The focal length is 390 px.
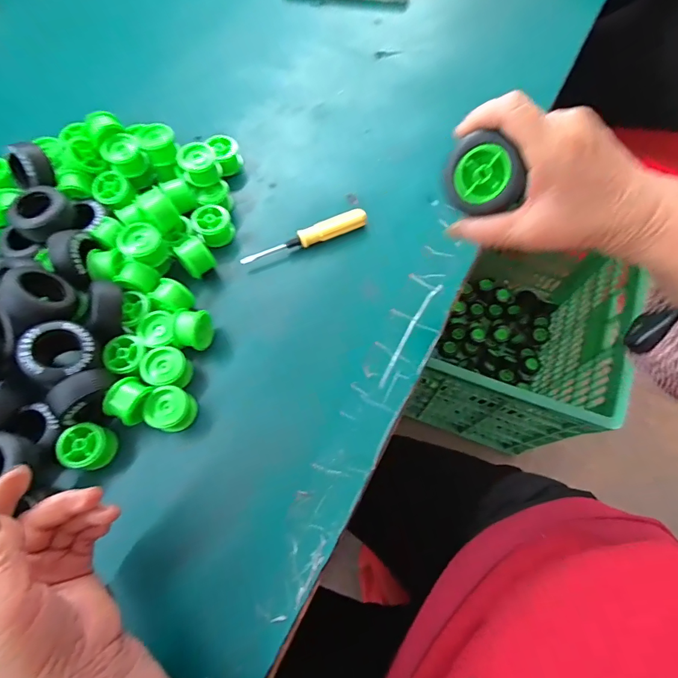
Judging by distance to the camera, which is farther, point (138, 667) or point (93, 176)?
point (93, 176)

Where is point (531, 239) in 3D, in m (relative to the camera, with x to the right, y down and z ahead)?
(0.122, -0.062, 0.250)

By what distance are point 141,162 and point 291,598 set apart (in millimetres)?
413

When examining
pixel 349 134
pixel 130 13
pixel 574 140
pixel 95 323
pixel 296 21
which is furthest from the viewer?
pixel 130 13

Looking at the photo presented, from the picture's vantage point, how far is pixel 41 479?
1.000 ft

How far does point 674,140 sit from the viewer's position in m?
0.73

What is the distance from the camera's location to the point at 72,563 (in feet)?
0.82

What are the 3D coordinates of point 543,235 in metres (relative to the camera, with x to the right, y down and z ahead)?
(0.129, -0.064, 0.248)

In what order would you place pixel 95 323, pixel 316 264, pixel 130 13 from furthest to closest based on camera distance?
1. pixel 130 13
2. pixel 316 264
3. pixel 95 323

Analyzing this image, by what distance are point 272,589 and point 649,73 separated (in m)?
0.94

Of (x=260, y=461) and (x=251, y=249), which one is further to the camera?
(x=251, y=249)

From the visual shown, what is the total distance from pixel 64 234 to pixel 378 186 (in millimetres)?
289

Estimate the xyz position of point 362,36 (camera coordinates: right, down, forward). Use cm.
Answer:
(3.0, -35.9, 50.5)

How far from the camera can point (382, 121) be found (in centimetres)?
44.7

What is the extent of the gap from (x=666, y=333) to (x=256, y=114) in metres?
0.45

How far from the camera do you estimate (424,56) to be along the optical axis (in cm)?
49.1

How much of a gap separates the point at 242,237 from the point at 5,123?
450 mm

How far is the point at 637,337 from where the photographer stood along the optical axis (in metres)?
0.25

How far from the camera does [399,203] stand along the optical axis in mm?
409

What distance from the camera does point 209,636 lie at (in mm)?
267

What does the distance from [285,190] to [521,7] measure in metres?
0.39

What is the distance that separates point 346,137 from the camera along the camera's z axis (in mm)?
444
